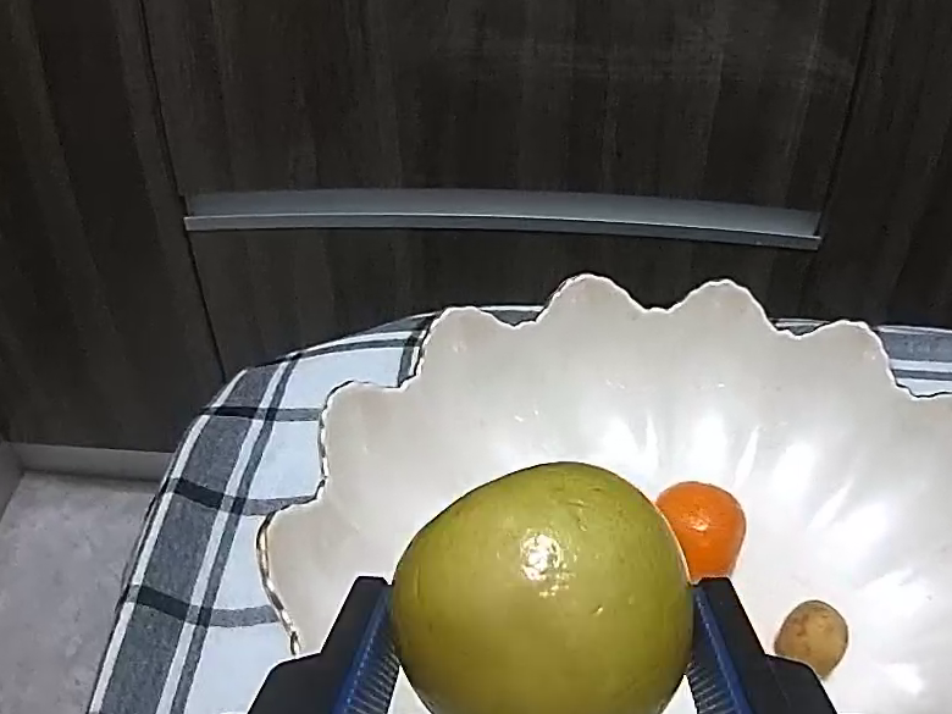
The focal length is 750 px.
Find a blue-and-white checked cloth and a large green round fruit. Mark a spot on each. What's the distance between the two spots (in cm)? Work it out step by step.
Blue-and-white checked cloth: at (209, 503), depth ≈ 29.7 cm
Large green round fruit: at (541, 609), depth ≈ 9.7 cm
Difference in the image plane ≈ 14.3 cm
Depth difference = 29.7 − 9.7 = 20.0 cm
Straight-line distance = √(difference in the image plane² + depth difference²) = √(14.3² + 20.0²) = 24.6 cm
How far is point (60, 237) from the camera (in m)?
0.624
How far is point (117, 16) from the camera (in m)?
0.483
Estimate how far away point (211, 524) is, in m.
0.290
